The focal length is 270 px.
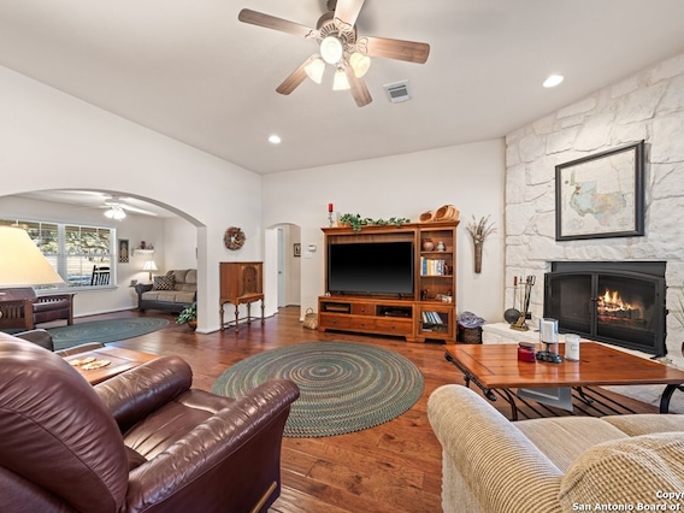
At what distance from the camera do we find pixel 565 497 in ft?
1.66

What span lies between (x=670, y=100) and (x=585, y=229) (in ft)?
3.77

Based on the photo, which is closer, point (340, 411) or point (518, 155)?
point (340, 411)

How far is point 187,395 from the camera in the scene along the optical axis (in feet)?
4.89

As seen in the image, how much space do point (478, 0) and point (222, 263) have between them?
4.27m

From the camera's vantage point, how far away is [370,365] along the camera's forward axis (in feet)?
9.48

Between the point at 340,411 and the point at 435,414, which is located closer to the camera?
the point at 435,414

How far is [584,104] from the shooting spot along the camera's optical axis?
2.62m

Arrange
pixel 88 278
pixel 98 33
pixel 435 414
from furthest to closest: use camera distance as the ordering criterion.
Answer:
pixel 88 278
pixel 98 33
pixel 435 414

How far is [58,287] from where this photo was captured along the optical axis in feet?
18.8

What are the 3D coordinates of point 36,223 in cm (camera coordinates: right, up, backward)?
(-590, 64, -540)

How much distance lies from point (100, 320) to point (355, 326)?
4.95 metres

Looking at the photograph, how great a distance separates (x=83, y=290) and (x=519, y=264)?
8.08 meters

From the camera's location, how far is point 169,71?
91.6 inches

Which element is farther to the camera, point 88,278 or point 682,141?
point 88,278

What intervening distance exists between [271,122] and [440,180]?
250 cm

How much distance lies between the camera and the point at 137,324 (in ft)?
16.2

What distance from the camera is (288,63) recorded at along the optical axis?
2203mm

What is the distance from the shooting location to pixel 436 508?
127cm

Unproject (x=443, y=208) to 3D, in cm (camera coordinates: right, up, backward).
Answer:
(146, 67, -373)

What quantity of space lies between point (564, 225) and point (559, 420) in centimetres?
240

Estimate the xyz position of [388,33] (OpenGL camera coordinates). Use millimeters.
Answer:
(345, 1621, -1927)

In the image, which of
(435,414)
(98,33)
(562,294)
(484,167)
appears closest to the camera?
(435,414)
